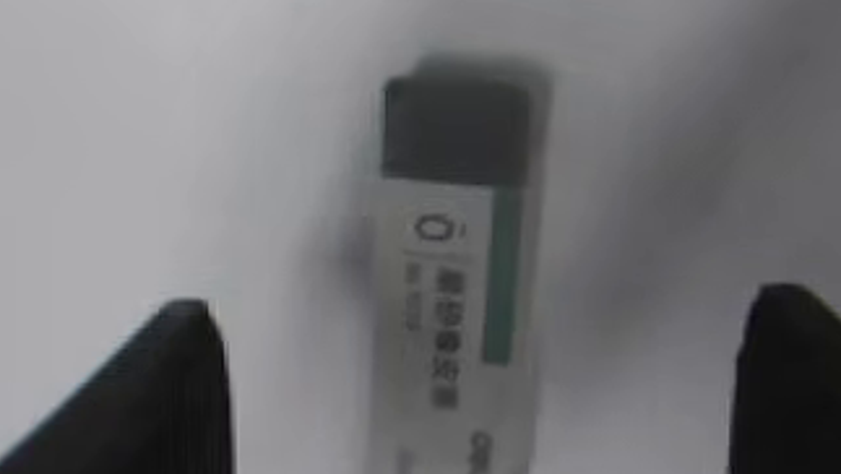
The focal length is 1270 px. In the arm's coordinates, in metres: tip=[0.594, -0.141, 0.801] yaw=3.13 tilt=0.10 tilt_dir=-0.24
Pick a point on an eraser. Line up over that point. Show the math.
Eraser: at (449, 332)
Where the gripper would land: (495, 317)
Offset right in the image ~ -0.005 m
Offset up in the image ~ -0.002 m
Image right, in the arm's axes = (cos(yaw), sin(yaw)) = (cos(3.13), sin(3.13)) = (-1.000, 0.012)
Image up, in the arm's axes = (-sin(yaw), cos(yaw)) = (-0.012, -1.000)
Move = offset right * image right + offset up * image up = -0.005 * (-1.000, 0.012) + (-0.002) * (-0.012, -1.000) = (0.005, 0.002) m
Target = tip + move = (0.594, -0.141) + (0.005, 0.002) = (0.599, -0.139) m
Distance to move = sqrt(0.005**2 + 0.002**2) = 0.005 m
Lined up already (within 0.02 m)? 0.005 < 0.02, so yes
